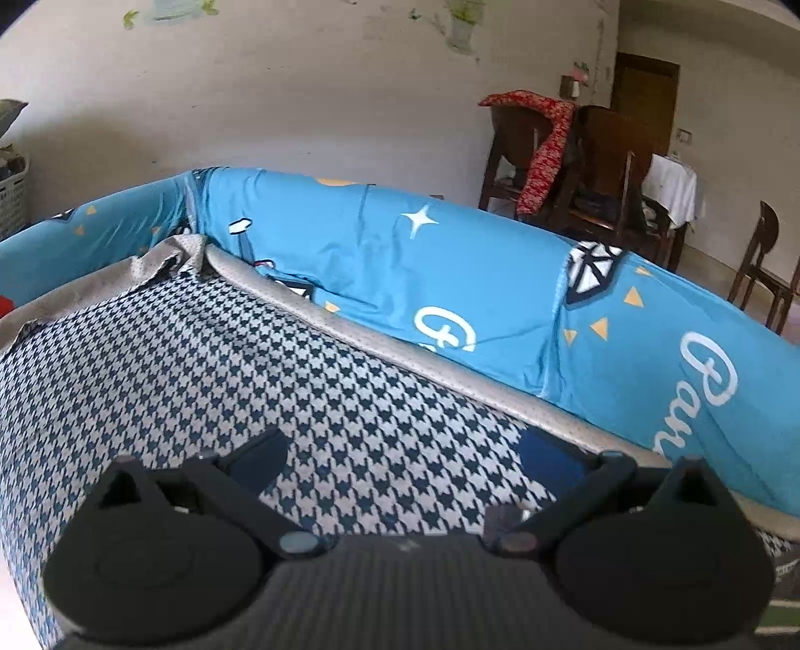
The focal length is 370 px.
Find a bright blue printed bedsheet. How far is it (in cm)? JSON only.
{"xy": [587, 328], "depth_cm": 34.8}
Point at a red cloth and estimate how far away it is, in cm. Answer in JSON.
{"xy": [545, 163], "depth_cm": 122.3}
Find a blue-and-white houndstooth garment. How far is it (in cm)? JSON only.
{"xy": [179, 366], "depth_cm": 39.5}
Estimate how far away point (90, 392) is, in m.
0.33
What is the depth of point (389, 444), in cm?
33.9
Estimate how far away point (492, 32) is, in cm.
132.2
